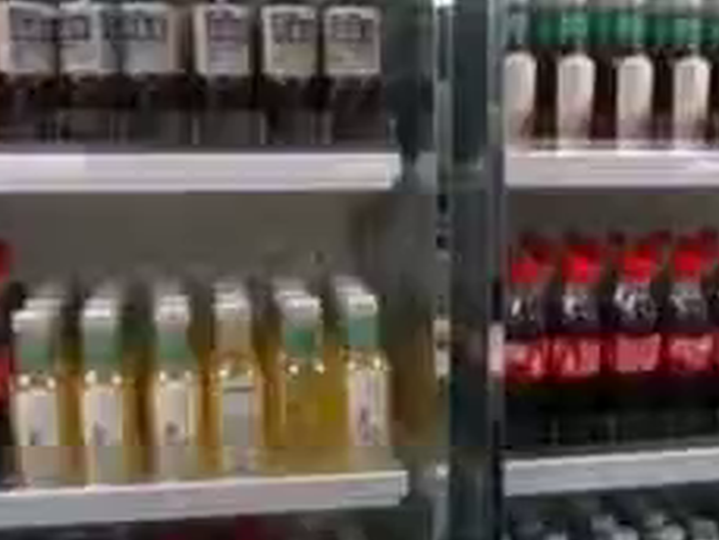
What's the distance from my viewpoint to the surface at (102, 532)? A rough figure will do. Answer in a sentence.
Answer: The distance from the camera to the surface at (102, 532) is 1.3 metres.
How far does the camera sit from the surface at (255, 67)? A rough figure will do. Answer in a sentence.
Answer: From where the picture was taken, the surface at (255, 67) is about 1.2 metres away.
Camera distance of the surface at (469, 1)? A rough figure will do. Tell me briefly.
Answer: The camera depth at the surface at (469, 1) is 1.1 metres.
I need to know which of the surface at (698, 507) and the surface at (230, 481) is farther from the camera. Answer in a sentence.
Answer: Looking at the surface at (698, 507) and the surface at (230, 481), the one further back is the surface at (698, 507).
